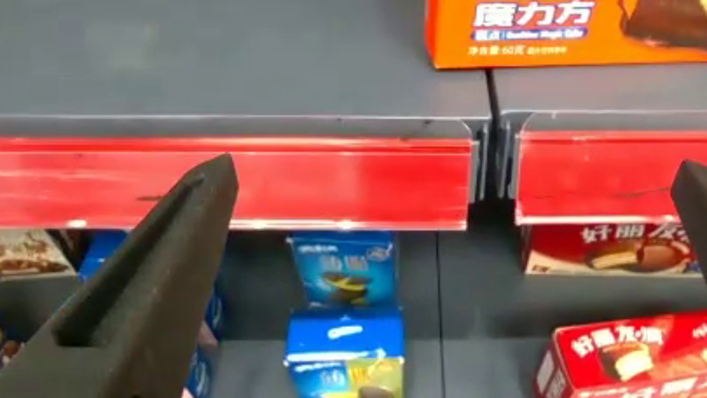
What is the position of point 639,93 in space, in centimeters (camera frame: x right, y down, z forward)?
(12.7, -4.7, 24.0)

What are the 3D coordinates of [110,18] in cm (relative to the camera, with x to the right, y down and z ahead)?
(-11.9, -9.0, 29.6)

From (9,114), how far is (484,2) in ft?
0.669

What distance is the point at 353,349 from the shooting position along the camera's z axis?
0.495 metres

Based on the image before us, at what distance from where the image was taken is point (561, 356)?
50.3 centimetres

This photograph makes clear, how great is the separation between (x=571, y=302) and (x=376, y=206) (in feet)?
1.572

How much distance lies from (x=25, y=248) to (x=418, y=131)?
56.9cm

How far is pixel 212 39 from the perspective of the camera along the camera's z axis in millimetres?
281

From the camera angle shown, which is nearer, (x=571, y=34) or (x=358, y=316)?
(x=571, y=34)

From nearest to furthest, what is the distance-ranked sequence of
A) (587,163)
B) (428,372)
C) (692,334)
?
(587,163) < (692,334) < (428,372)

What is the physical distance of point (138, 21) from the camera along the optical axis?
11.54 inches

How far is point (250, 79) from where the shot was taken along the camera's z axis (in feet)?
0.858

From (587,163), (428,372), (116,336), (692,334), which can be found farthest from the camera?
(428,372)

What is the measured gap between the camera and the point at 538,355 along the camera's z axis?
61.7 centimetres

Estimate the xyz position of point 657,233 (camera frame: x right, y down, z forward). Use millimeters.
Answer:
(333, 37, 591)

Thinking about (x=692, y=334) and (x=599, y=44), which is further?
(x=692, y=334)

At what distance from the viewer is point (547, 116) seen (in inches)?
9.28

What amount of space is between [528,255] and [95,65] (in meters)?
0.519

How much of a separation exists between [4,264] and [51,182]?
0.502m

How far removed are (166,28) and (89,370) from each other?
243mm

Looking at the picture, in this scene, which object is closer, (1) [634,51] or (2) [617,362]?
(1) [634,51]

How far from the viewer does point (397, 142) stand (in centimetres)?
23.9

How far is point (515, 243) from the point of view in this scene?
70.1 centimetres
